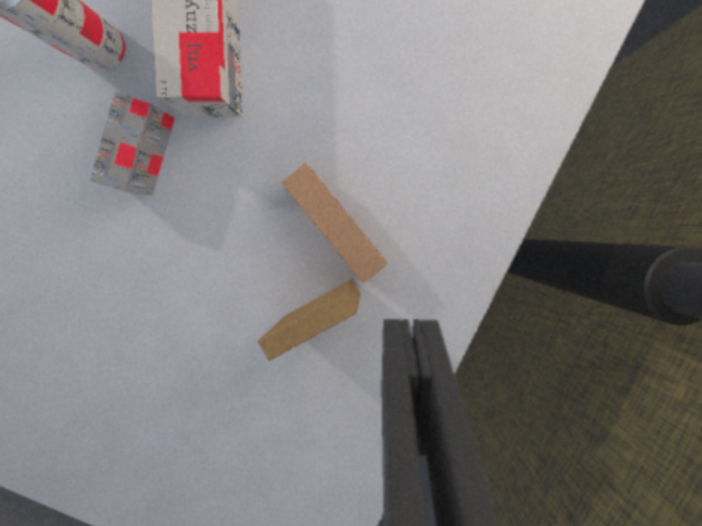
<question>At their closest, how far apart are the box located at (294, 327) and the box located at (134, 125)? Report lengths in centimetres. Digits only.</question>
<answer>19.9</answer>
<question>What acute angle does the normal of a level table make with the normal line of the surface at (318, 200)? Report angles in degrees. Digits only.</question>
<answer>0</answer>
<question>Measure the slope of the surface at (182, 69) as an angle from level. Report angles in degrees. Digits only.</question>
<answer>0</answer>
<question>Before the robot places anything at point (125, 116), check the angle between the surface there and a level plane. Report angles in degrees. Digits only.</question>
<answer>0</answer>
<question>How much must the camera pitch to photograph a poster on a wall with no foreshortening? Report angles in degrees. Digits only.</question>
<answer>85</answer>
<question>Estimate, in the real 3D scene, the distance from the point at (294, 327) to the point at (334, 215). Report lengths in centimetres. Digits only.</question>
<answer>12.6</answer>
